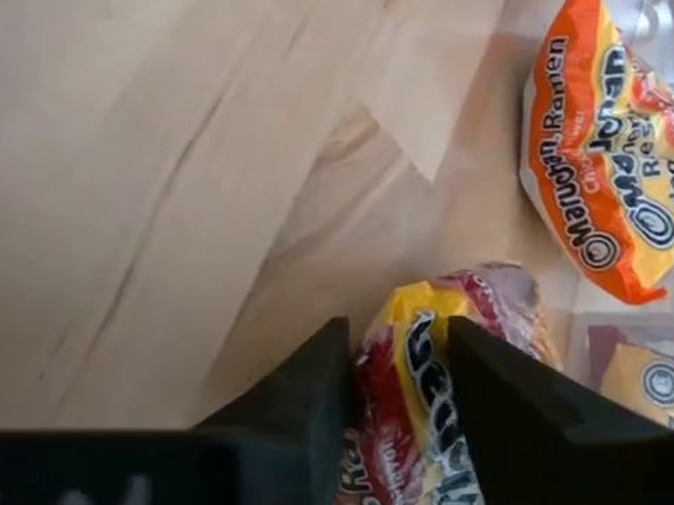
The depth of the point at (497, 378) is 7.5 cm.
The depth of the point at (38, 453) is 3.5 cm.
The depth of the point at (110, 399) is 9.1 cm.
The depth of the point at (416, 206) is 15.6 cm.
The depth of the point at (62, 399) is 8.5 cm.
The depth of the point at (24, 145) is 8.1 cm.
